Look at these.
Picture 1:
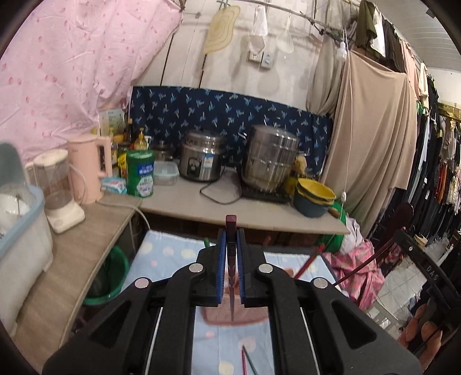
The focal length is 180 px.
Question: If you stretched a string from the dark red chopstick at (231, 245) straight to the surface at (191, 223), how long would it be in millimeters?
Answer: 686 mm.

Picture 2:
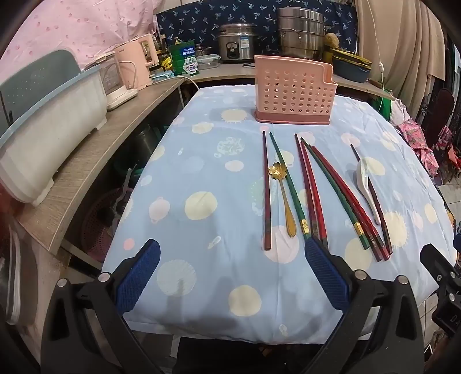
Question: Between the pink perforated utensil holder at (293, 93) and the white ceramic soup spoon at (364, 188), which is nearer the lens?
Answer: The white ceramic soup spoon.

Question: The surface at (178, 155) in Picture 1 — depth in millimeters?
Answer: 1138 mm.

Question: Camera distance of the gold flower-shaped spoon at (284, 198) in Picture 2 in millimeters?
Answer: 239 mm.

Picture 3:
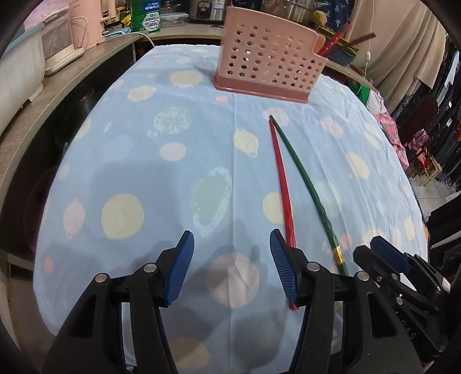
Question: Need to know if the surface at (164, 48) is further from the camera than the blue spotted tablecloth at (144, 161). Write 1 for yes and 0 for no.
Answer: 1

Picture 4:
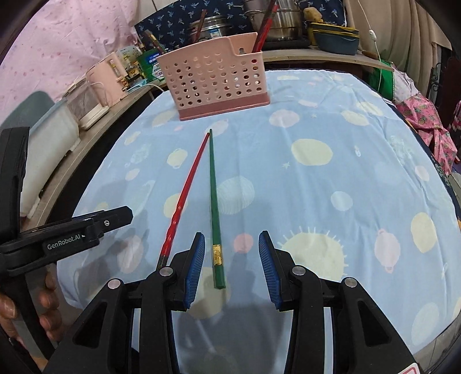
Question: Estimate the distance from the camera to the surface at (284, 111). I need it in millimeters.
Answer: 266 mm.

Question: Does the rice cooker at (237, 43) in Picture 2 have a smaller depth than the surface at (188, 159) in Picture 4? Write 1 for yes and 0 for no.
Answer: 0

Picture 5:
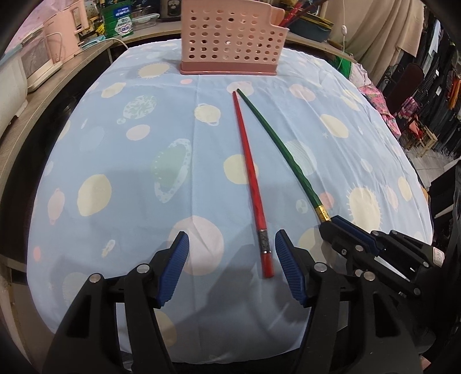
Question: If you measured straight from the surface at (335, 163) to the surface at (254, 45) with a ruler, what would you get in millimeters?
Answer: 232 mm.

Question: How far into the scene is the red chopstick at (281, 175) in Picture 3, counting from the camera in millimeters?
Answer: 193 mm.

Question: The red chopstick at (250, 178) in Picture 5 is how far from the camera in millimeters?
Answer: 165 mm.

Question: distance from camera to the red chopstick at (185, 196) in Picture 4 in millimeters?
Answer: 207 mm.

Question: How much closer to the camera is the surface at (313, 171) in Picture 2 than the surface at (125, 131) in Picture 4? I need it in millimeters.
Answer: 139 mm.

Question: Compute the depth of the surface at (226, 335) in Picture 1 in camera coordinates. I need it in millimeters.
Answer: 299 mm.

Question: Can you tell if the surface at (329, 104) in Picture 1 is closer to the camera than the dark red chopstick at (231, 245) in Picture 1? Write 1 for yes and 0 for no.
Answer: 0

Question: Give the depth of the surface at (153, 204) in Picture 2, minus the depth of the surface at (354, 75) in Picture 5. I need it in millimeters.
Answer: -418 mm.

